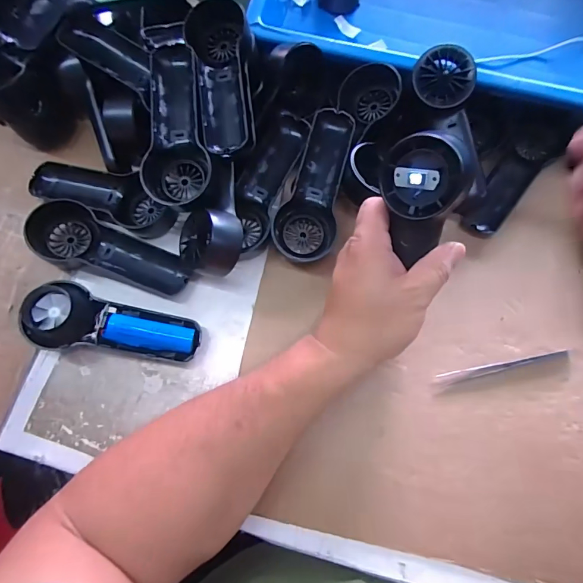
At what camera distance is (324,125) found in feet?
1.27

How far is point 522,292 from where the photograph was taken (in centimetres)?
37.3

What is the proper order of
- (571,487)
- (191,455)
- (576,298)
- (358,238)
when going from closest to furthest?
(191,455) → (358,238) → (571,487) → (576,298)

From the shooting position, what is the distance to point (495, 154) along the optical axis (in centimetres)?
40.1

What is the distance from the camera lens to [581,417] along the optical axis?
0.34m

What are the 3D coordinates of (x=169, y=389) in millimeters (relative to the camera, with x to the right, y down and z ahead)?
(-111, 90, 354)

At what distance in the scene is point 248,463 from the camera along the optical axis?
27.5 centimetres

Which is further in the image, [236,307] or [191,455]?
[236,307]

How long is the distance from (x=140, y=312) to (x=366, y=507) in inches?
10.19

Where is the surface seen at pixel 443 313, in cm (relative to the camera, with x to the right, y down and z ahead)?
(14.8, 2.1, 37.8)

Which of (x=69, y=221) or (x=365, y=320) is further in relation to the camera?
(x=69, y=221)

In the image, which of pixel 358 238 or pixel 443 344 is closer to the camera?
pixel 358 238

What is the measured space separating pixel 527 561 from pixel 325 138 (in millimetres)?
407

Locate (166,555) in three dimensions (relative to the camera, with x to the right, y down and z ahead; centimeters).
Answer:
(-8.1, 17.3, 25.4)

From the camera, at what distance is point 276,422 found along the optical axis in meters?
0.28

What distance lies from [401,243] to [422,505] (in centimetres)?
22.0

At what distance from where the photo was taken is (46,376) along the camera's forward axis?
13.96 inches

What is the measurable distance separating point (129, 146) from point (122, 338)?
0.614 ft

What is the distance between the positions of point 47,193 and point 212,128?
184 millimetres

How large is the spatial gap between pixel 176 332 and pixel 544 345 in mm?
338

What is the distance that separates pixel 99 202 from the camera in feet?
1.28

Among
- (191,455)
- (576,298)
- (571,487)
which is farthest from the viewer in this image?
(576,298)

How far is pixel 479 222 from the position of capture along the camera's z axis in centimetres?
38.9
